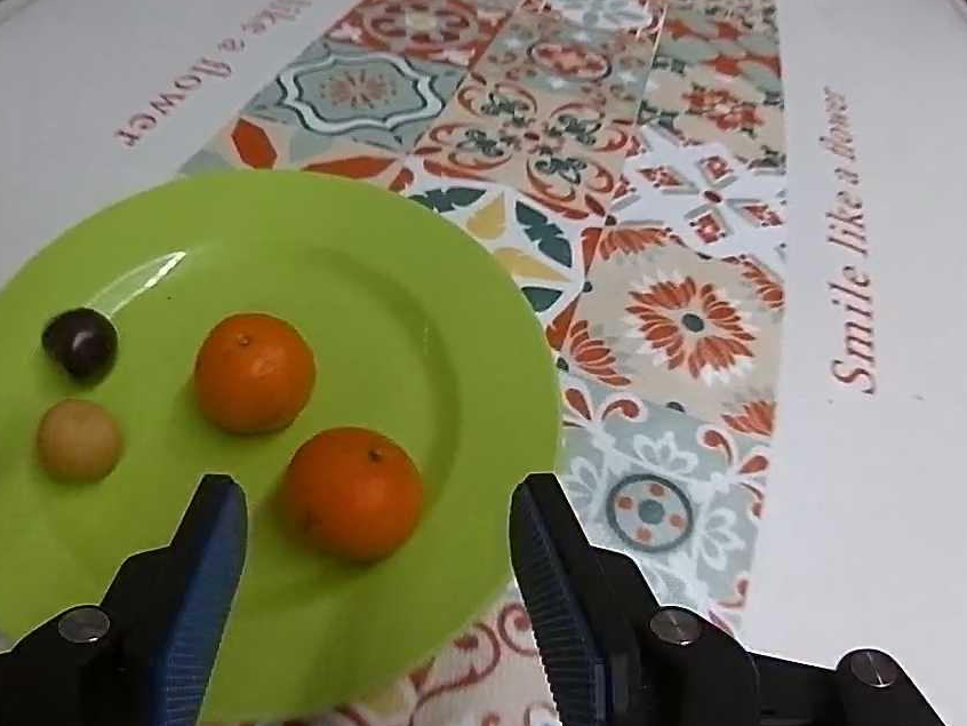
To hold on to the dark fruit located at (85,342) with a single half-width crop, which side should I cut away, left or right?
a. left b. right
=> b
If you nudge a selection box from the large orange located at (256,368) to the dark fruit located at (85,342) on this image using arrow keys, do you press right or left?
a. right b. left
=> b
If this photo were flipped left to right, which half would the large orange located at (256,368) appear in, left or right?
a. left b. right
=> b
